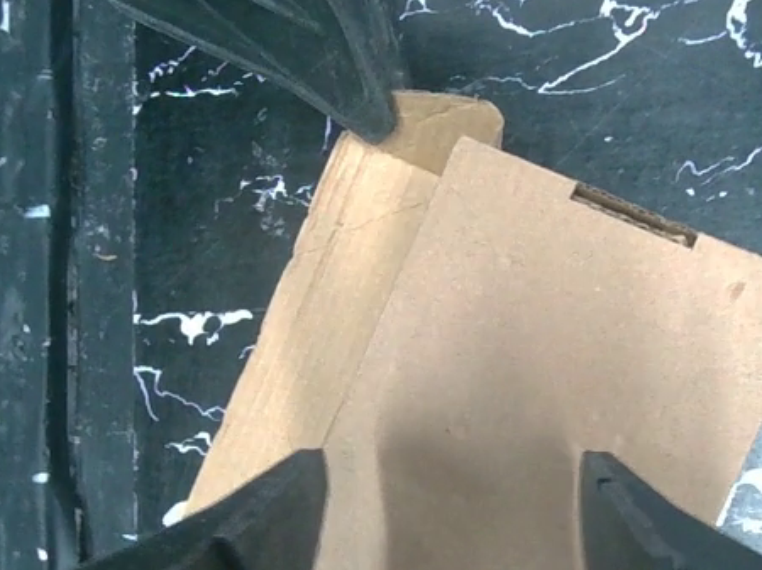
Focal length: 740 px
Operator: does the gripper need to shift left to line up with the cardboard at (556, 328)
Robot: no
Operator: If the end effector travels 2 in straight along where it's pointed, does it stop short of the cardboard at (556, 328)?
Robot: no
